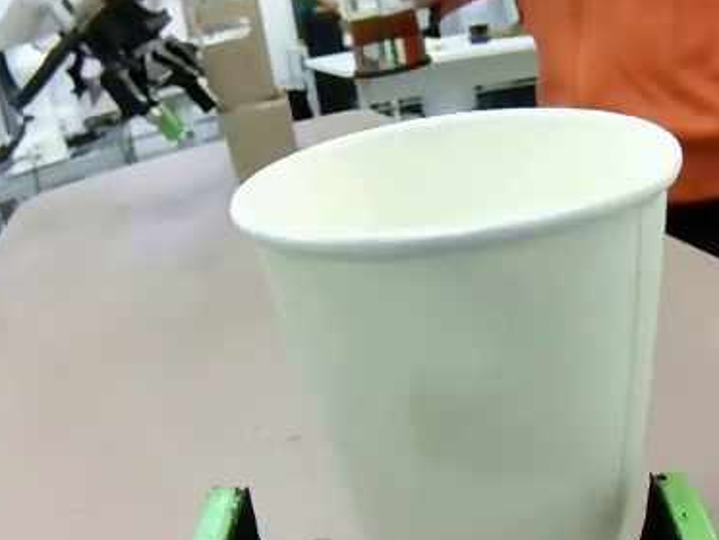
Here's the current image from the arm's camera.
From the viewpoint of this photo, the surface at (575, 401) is 114 millimetres away.
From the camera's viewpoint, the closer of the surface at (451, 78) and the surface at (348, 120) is the surface at (348, 120).
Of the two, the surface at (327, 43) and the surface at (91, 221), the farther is the surface at (327, 43).
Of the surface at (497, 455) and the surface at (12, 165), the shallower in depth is the surface at (497, 455).
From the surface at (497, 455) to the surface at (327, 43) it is 4962 millimetres.
